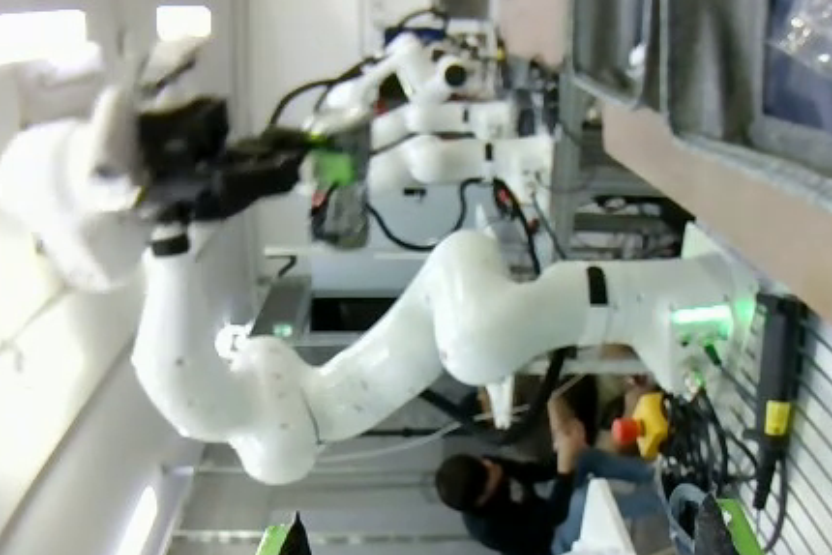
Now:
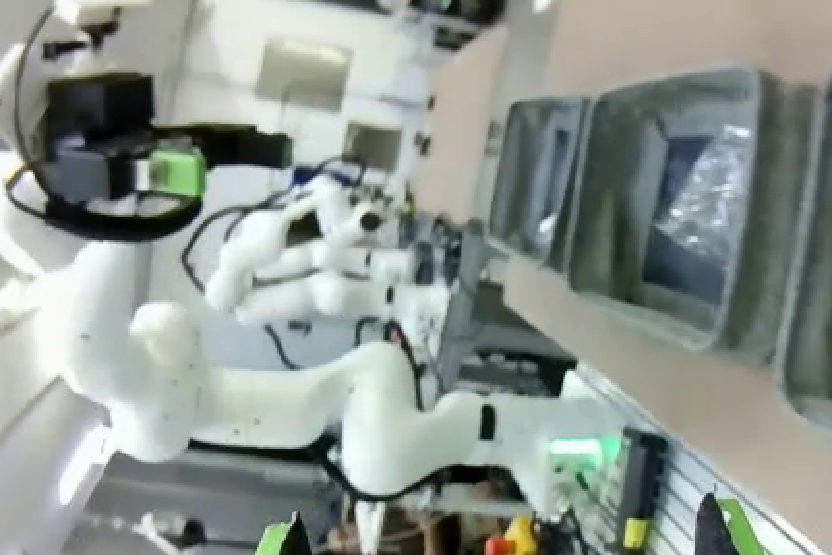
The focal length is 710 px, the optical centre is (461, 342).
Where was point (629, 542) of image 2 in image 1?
[771, 428]
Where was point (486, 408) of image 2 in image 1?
[594, 272]
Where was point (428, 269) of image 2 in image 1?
[529, 118]
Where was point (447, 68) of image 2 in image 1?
out of view
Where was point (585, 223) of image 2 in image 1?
[680, 49]
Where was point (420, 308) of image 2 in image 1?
[523, 162]
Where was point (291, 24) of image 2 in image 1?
out of view
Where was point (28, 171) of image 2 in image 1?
moved
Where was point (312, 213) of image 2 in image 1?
[393, 76]
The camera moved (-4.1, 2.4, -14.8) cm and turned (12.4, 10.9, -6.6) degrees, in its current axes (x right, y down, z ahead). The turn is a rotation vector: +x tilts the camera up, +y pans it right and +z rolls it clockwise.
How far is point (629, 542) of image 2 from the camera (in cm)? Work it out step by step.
Match in image 1: (771, 428)
Lens distortion: too large to triangulate
Depth ≈ 91.1 cm
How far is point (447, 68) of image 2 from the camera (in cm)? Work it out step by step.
Match in image 1: out of view, so can't triangulate
Depth ≈ 248.1 cm
